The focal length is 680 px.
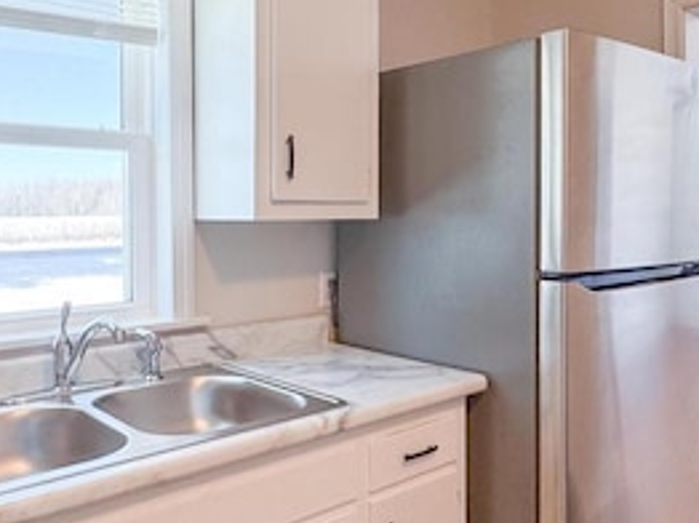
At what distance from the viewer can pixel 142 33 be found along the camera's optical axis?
6.31ft

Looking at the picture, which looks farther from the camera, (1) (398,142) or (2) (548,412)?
(1) (398,142)

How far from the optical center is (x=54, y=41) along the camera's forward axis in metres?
1.80

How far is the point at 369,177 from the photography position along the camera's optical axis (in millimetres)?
1961

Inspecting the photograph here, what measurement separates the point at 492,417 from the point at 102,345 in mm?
1020

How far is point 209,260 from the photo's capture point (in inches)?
80.7

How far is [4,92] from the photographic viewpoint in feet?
5.64

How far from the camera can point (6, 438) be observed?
61.2 inches

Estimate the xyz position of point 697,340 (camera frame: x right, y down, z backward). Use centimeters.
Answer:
(100, 22, -194)

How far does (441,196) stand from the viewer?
6.12ft

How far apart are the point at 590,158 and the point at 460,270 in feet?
1.46

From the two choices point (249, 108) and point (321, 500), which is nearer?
point (321, 500)

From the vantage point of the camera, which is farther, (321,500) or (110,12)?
(110,12)

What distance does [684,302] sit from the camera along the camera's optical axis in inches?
73.2

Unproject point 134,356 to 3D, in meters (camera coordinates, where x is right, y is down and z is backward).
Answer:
(-0.57, 0.25, -1.85)

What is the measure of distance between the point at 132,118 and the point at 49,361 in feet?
2.31

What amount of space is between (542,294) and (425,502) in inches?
22.9

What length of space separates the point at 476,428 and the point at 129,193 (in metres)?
1.16

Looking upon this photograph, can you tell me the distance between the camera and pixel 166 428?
1788mm

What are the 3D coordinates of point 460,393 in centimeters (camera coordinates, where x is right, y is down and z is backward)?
(28, 32, -171)

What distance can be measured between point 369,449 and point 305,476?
7.2 inches
